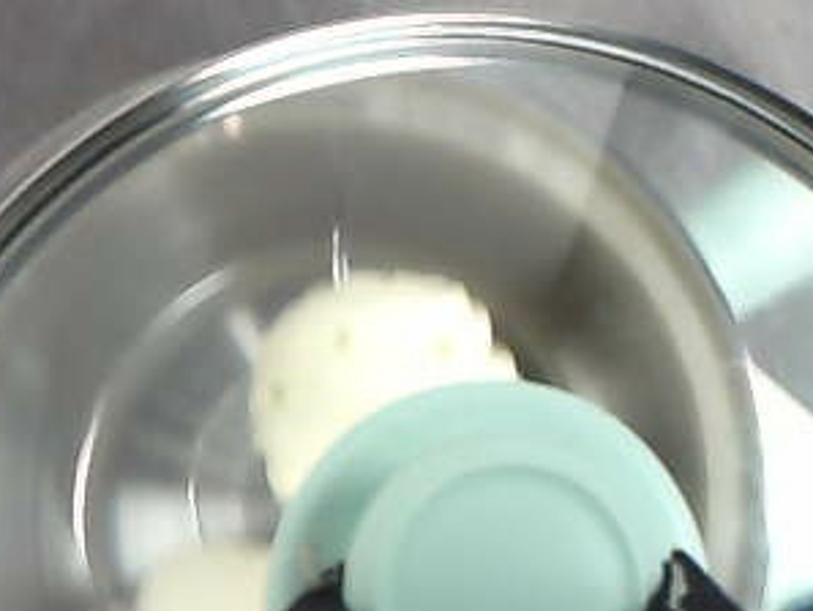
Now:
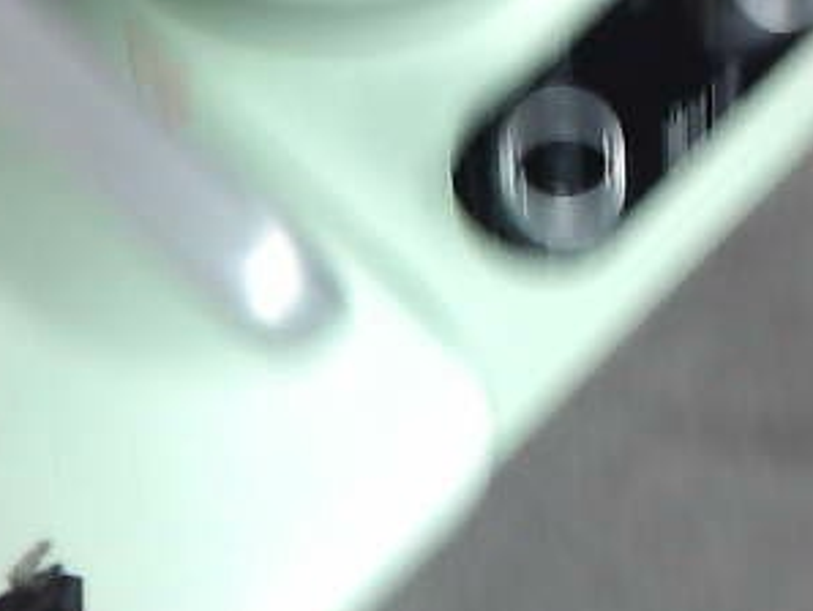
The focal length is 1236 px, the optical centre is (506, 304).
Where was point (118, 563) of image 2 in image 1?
out of view
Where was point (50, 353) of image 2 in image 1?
out of view
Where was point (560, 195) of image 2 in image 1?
out of view
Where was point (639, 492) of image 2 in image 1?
out of view
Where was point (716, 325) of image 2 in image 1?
out of view
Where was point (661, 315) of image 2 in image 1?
out of view
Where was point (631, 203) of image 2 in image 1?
out of view
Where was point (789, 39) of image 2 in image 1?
out of view
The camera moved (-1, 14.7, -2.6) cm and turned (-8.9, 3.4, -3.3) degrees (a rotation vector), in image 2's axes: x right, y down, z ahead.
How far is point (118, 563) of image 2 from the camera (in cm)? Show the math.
In image 1: out of view, so can't triangulate
Estimated depth ≈ 27.5 cm
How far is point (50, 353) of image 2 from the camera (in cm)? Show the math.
In image 1: out of view, so can't triangulate
Estimated depth ≈ 27.5 cm
